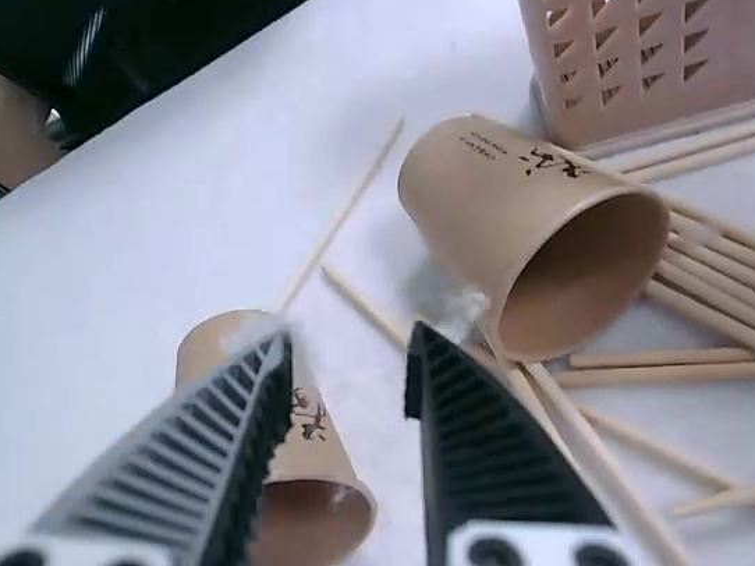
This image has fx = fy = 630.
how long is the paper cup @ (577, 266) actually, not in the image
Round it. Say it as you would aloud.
four inches
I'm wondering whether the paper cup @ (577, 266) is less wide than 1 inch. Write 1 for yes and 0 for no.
0
